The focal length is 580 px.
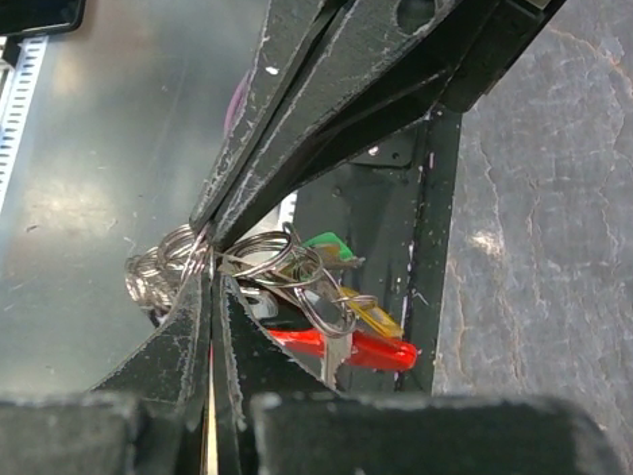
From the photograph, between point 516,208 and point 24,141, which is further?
point 24,141

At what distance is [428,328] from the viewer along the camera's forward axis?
53.5 centimetres

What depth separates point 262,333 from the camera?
102 mm

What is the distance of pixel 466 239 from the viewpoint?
1.784 ft

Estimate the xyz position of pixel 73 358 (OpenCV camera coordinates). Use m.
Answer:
(-0.252, 0.126, 0.577)

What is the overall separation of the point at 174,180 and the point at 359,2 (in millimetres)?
511

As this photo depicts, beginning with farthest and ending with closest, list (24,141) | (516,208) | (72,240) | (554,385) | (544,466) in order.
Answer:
(24,141)
(72,240)
(516,208)
(554,385)
(544,466)

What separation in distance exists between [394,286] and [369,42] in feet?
1.416

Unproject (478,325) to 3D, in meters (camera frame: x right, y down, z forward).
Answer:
(0.134, 0.074, 0.526)

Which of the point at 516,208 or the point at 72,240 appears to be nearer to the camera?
the point at 516,208

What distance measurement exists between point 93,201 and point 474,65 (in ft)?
1.767

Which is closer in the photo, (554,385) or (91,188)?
(554,385)

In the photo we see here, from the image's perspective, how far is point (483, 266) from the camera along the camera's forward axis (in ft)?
1.759

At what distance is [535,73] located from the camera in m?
0.568

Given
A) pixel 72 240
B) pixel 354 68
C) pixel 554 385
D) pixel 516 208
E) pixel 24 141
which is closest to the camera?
pixel 354 68

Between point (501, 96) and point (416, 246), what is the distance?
0.527ft

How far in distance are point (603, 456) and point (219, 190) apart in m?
0.122

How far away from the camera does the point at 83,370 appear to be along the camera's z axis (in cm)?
57.3

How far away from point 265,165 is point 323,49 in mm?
30

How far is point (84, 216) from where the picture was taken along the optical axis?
61.4 centimetres

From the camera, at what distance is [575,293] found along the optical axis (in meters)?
0.519

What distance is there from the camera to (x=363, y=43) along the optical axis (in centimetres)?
12.3

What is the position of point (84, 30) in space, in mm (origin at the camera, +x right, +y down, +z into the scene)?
(-286, -257, 675)
